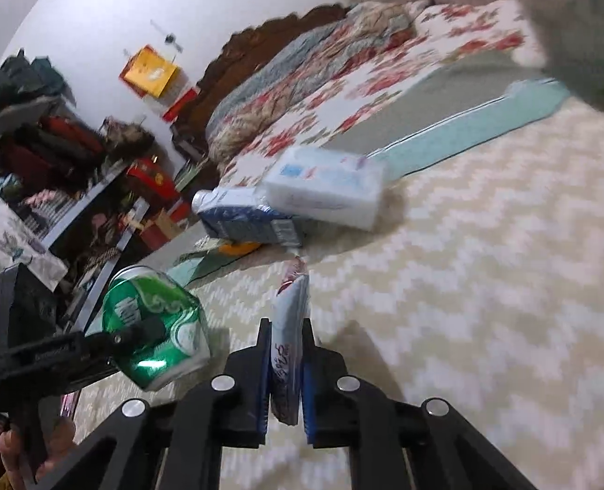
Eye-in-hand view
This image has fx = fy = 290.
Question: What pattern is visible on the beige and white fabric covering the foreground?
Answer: A zigzag pattern

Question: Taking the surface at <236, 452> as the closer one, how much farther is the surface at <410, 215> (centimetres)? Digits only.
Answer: 6.6

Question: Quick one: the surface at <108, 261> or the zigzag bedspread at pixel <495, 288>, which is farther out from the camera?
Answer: surface at <108, 261>

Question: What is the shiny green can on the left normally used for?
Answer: Holding a beverage

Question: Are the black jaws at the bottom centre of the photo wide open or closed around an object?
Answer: Closed around an object

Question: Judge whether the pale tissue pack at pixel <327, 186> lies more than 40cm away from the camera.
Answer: no

